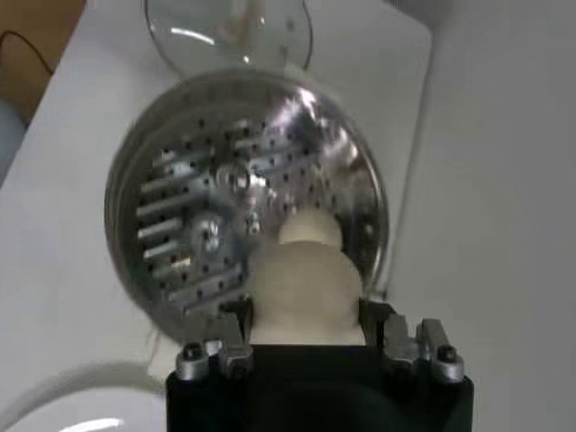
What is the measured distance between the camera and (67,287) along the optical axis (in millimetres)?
504

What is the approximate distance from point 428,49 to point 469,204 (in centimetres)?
39.1

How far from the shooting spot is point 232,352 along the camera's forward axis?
0.15 m

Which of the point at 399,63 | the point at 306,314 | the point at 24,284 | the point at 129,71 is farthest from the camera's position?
the point at 399,63

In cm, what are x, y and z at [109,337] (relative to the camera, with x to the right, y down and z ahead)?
(-23.9, 16.3, 51.2)

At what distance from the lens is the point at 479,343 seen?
46.2cm

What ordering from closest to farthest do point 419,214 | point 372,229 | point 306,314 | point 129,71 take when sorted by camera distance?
1. point 306,314
2. point 372,229
3. point 129,71
4. point 419,214

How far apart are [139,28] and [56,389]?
52.2 cm

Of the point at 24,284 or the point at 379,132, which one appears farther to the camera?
the point at 379,132

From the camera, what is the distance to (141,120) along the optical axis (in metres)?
0.36

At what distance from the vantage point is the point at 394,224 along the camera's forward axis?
0.69 m

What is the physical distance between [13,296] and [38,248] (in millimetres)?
65

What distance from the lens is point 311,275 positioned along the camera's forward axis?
0.725 feet

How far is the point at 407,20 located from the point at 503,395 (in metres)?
0.69

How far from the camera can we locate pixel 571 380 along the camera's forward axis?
0.35 meters

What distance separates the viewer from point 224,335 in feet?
0.54

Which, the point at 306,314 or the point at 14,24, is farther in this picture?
the point at 14,24

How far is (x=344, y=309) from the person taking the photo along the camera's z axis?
215 millimetres

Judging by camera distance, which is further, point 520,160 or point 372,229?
point 520,160

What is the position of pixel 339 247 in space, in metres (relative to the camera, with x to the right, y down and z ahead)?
(0.059, 0.036, 0.443)

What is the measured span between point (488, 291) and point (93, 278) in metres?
0.52

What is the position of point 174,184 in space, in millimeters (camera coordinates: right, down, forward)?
(-126, -34, 427)
